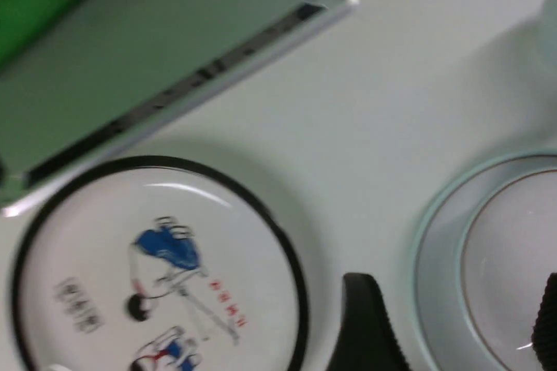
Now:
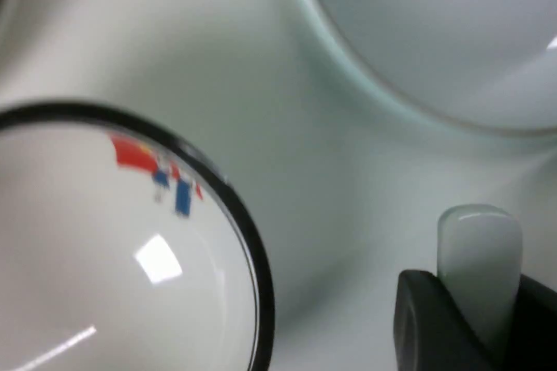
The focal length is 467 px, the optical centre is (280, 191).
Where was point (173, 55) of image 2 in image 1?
out of view
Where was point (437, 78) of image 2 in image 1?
out of view
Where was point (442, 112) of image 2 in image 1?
out of view
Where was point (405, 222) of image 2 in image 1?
out of view
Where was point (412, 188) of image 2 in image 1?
out of view
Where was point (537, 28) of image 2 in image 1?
out of view
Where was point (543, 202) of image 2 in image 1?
out of view
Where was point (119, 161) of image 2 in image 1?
out of view
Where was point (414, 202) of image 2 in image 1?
out of view
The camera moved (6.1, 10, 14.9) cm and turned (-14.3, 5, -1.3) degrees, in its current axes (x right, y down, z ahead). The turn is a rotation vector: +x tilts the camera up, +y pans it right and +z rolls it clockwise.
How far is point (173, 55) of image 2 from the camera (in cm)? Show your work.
Match in image 1: out of view, so can't triangulate
Depth by eye ≈ 16.6 cm
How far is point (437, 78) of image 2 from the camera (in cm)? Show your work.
Match in image 1: out of view, so can't triangulate
Depth by eye ≈ 16.5 cm
